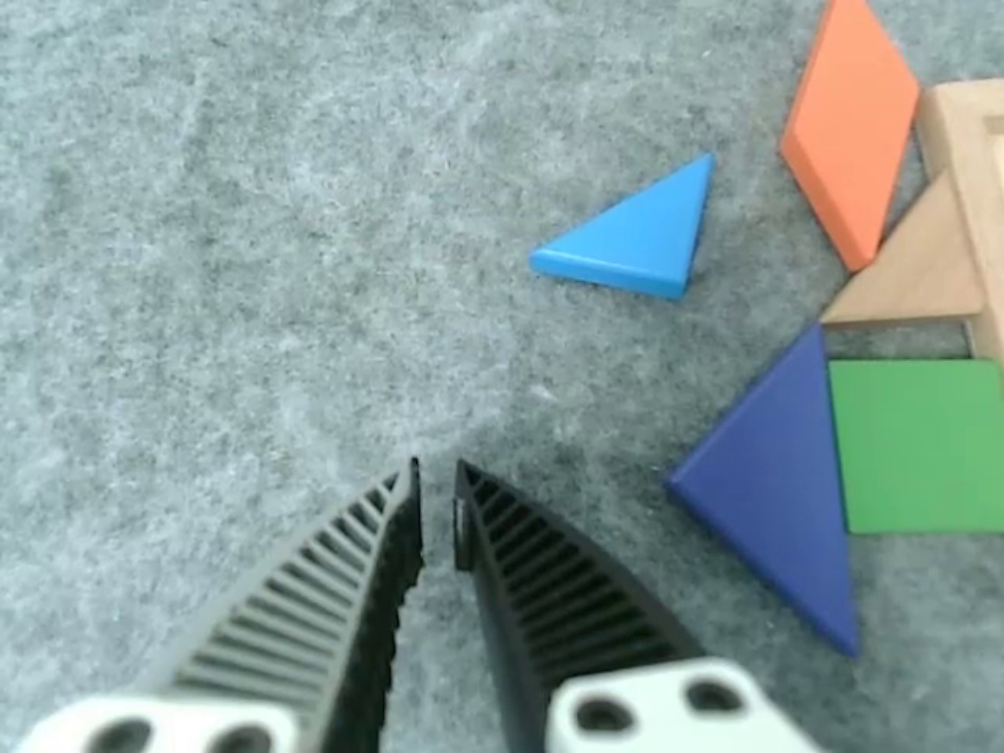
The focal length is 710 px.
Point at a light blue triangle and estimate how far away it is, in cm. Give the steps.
Pixel: (636, 243)
Edge pixels: (618, 204), (671, 298)
Size in pixels = sqrt((671 - 618)^2 + (298 - 204)^2) = 108 px
Physical size ≈ 2.4 cm
Distance from the camera = focal length * physical size / size in pixels = 710 * 2.4 / 108 = 15.8 cm
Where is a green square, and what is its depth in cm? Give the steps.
Pixel: (918, 444)
Edge pixels: (916, 360), (916, 532)
Size in pixels = 532 - 360 = 172 px
Physical size ≈ 3.6 cm
Distance from the camera = focal length * physical size / size in pixels = 710 * 3.6 / 172 = 14.9 cm
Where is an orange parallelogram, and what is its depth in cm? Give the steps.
Pixel: (851, 123)
Edge pixels: (790, 117), (904, 149)
Size in pixels = sqrt((904 - 790)^2 + (149 - 117)^2) = 118 px
Physical size ≈ 2.7 cm
Distance from the camera = focal length * physical size / size in pixels = 710 * 2.7 / 118 = 16.2 cm
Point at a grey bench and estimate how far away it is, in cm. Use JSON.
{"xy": [234, 237], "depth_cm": 16.6}
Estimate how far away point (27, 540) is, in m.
0.155
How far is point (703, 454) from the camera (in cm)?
14.6
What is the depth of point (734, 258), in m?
0.165
